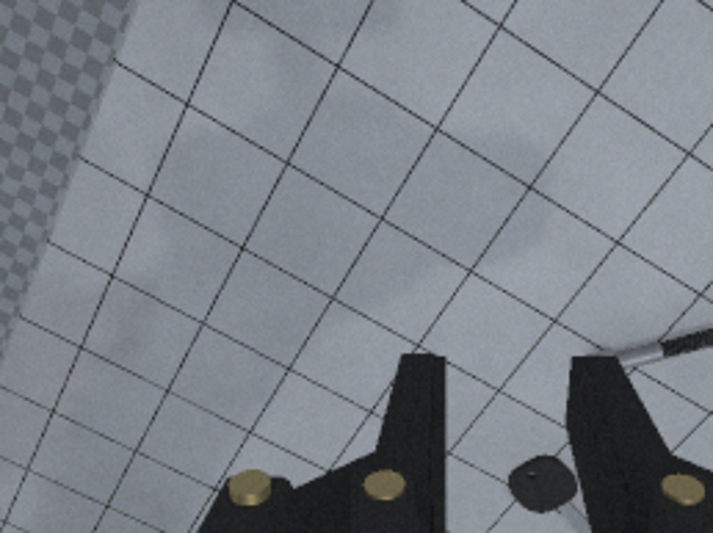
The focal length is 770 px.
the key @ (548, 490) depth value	13.0 inches
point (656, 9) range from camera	9.8 inches
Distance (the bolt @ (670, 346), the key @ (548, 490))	3.5 inches
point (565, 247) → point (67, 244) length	7.7 inches
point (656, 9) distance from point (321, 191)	5.2 inches
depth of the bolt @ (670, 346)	11.4 inches
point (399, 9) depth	10.4 inches
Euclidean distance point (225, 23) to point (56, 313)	5.6 inches
